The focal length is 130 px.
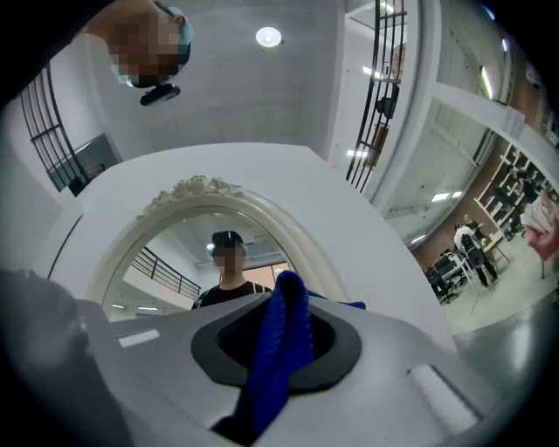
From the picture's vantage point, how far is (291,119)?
10.081ft

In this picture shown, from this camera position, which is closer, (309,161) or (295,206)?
(295,206)

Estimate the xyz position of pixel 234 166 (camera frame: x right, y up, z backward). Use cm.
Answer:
(-18.3, 25.1, -50.6)

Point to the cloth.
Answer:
(279, 350)

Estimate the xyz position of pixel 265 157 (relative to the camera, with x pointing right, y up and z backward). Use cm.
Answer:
(-6.0, 32.4, -57.4)

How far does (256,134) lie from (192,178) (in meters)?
3.875

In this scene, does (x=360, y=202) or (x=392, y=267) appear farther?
(x=360, y=202)

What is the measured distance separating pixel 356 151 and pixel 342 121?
141.3 centimetres

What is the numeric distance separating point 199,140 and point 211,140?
1.156ft

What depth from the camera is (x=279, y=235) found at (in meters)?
0.229

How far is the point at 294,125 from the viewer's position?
3.223 meters

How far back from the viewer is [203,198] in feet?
1.010

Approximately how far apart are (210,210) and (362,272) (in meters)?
0.375

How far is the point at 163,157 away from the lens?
2.509 feet

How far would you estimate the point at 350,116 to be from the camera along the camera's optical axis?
2.822 metres

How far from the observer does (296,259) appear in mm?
198

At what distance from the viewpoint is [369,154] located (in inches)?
89.28

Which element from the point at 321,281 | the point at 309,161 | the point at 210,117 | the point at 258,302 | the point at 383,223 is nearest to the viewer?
the point at 258,302
